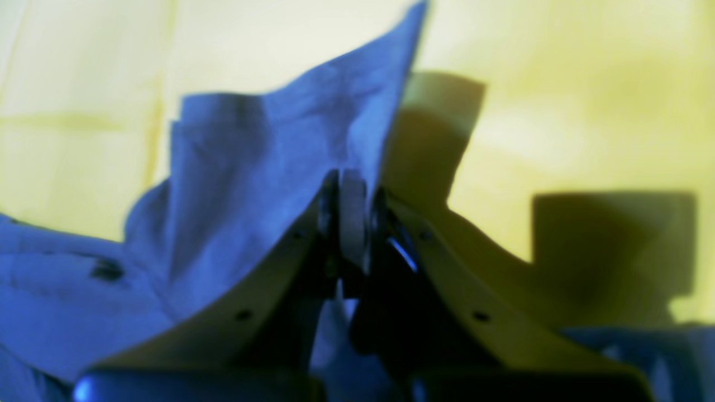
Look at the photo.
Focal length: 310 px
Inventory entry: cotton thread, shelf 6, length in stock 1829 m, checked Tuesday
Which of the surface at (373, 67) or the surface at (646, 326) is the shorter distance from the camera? surface at (646, 326)
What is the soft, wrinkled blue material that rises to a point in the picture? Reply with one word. Cloth
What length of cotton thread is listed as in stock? 1829 m
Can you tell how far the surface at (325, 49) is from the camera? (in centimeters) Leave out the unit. 15.4
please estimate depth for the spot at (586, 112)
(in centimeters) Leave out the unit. 11.4
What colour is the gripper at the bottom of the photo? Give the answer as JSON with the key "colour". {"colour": "black"}
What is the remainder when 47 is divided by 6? The remainder is 5
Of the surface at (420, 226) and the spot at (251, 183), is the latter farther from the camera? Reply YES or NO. YES
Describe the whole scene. A crumpled piece of fabric lies on a pale surface, with one part pulled up to a peak near the middle. A dark gripper reaches in from the bottom of the view, right at the fabric. Shadows fall on the surface to the right, and the picture is rather blurry.
